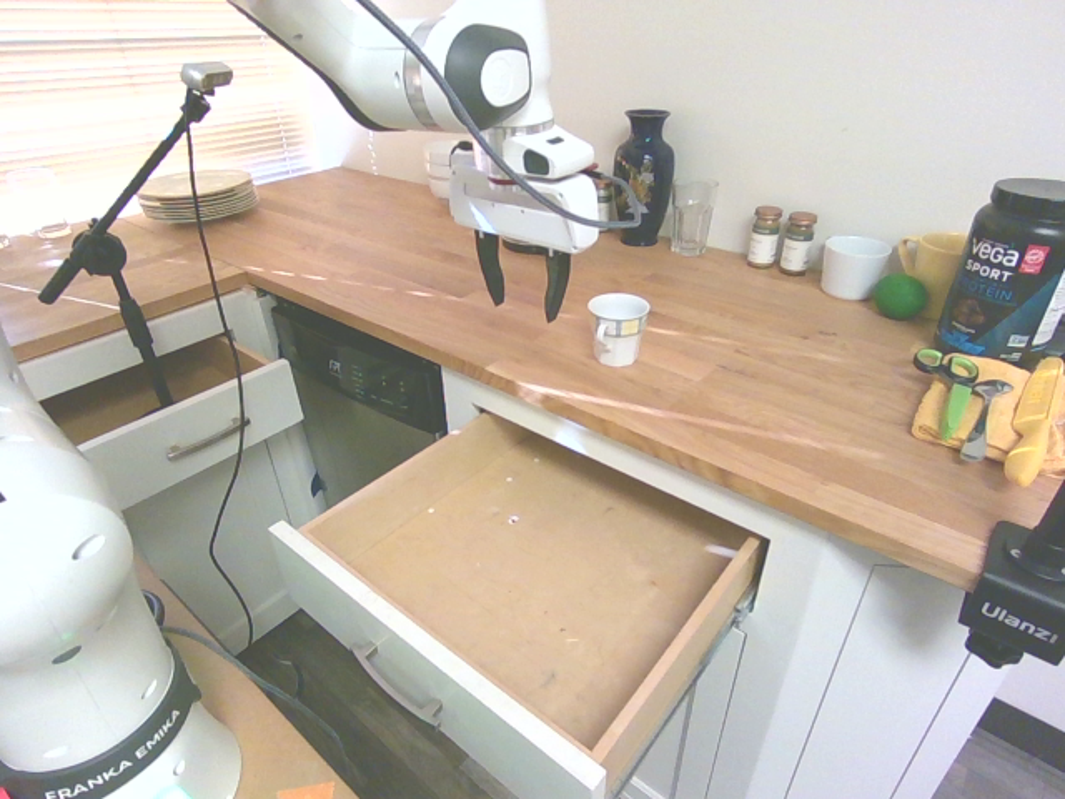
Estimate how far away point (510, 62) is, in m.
0.576
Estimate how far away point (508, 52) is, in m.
0.571
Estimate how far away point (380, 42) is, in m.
0.582
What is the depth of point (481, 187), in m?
0.738
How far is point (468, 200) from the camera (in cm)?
75.9
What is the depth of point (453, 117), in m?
0.572
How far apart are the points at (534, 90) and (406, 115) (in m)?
0.133
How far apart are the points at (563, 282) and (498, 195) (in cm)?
12.0
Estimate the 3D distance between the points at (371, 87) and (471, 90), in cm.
10.4
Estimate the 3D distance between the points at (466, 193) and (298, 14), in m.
0.269
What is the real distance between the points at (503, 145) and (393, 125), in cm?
10.9
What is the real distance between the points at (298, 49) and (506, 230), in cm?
27.4
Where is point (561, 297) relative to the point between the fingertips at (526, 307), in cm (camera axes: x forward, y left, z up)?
-3.9, -4.1, 0.6
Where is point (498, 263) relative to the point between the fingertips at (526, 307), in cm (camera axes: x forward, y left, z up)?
-0.4, 3.5, 5.2
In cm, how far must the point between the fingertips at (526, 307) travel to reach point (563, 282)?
7.0
